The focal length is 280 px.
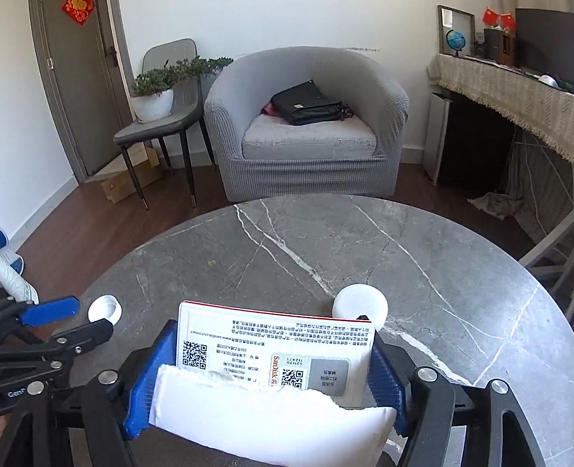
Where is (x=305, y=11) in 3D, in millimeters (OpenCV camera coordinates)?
(119, -1123, 1054)

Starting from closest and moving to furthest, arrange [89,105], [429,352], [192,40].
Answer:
[429,352], [192,40], [89,105]

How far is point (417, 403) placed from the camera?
6.2 centimetres

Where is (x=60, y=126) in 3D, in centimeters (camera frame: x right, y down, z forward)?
(-176.1, -88.9, 148.8)

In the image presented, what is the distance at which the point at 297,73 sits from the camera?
1.18m

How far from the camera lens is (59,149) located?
1.55m

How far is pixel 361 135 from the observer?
2.973ft

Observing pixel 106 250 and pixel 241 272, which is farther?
pixel 106 250

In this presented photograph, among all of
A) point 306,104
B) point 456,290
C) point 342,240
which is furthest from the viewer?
point 306,104

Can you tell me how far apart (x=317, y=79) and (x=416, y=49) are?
61.0cm

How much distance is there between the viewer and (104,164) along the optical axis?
2.03 m

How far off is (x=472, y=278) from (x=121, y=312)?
30.5cm

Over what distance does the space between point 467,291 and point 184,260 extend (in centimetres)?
25.2

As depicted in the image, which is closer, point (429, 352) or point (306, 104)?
point (429, 352)

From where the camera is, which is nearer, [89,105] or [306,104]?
[306,104]

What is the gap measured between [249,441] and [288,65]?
4.598 ft

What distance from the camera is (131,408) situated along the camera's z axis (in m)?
0.06

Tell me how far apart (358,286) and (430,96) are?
4.837ft

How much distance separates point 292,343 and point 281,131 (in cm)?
95.3

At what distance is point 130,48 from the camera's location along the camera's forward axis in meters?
1.16

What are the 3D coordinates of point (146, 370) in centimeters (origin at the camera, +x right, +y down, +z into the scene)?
(-4.3, 4.3, 7.0)

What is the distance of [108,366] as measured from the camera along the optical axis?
0.15 m

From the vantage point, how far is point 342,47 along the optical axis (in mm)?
1166
